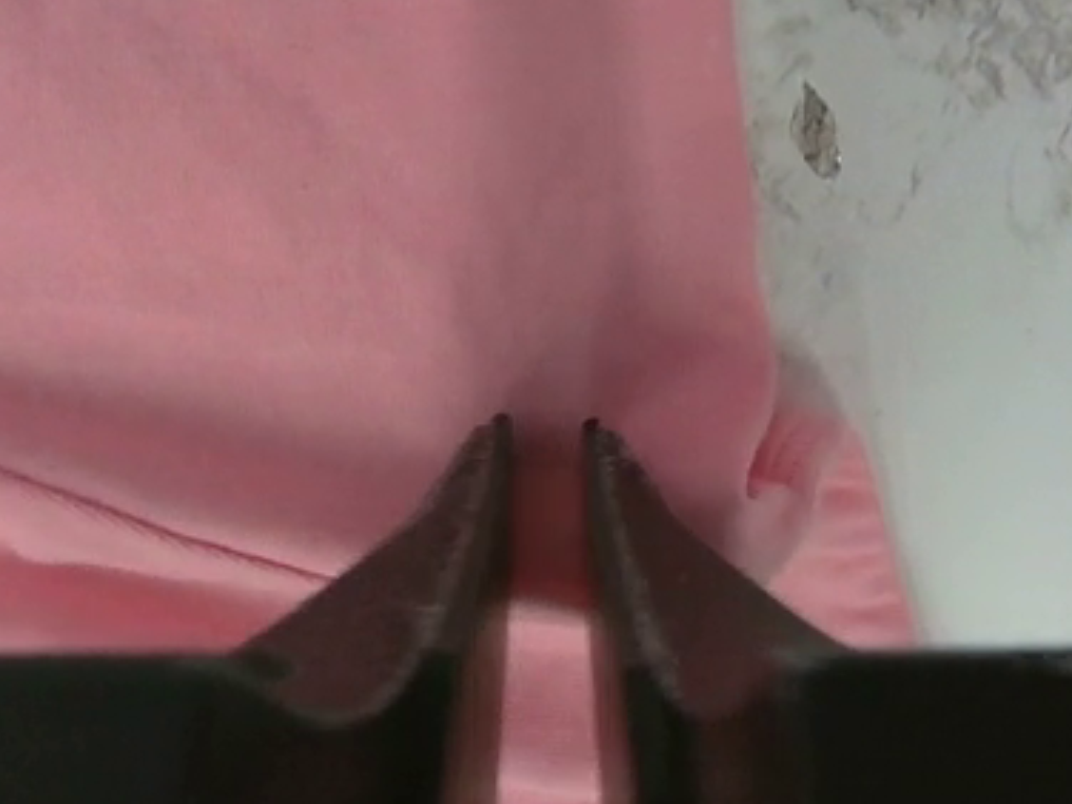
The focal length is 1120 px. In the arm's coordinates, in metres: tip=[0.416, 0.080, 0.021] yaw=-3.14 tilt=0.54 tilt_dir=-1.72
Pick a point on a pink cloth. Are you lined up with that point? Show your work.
Pink cloth: pixel (195, 86)
Spot straight below the gripper: (541, 434)
Gap right in the picture: about -0.041 m
Gap up in the picture: about 0.049 m
Picture right, in the arm's axes = (cos(yaw), sin(yaw)) = (cos(-3.14), sin(-3.14)) = (-1.000, -0.002)
Picture up, in the arm's axes = (-sin(yaw), cos(yaw)) = (0.002, -1.000)
Move = gap right * picture right + gap up * picture up = -0.041 * (-1.000, -0.002) + 0.049 * (0.002, -1.000) = (0.041, -0.049) m
Goal = tip + move = (0.416, 0.080) + (0.041, -0.049) = (0.457, 0.031) m
Distance to move = sqrt(0.041^2 + (-0.049)^2) = 0.064 m
Lined up (within 0.02 m)? 0.064 >= 0.02, so no
